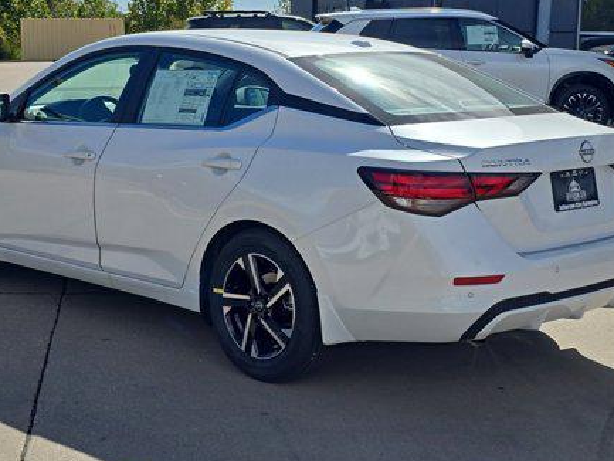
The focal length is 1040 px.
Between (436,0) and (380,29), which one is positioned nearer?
(380,29)

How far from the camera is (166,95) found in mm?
5303

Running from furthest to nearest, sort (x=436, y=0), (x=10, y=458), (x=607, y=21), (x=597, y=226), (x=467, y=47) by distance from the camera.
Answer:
(x=436, y=0) > (x=607, y=21) > (x=467, y=47) > (x=597, y=226) > (x=10, y=458)

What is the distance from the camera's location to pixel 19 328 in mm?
5543

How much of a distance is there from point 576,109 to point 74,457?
11471 millimetres

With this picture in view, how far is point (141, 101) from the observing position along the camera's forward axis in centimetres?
539

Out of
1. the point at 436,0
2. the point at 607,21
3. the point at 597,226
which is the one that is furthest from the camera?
the point at 436,0

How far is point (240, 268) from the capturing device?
4783 mm

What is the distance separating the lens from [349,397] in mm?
4674

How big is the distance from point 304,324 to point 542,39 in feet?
64.6

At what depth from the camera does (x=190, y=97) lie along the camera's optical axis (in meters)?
5.20

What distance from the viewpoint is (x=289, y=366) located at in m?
4.65

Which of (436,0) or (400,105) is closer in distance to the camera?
(400,105)

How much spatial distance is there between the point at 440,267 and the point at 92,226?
2.07m

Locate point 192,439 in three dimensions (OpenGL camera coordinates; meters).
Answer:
(-0.46, -0.83, -4.17)

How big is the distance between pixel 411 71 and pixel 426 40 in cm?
934

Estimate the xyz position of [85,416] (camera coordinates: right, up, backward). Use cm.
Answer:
(-93, -78, -437)

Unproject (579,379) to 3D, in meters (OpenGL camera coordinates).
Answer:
(1.29, -0.71, -4.98)

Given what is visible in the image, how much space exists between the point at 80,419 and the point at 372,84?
2003mm

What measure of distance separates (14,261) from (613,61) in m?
10.7

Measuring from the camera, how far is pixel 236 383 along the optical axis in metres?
4.80

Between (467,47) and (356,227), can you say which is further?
(467,47)

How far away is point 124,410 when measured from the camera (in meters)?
4.45
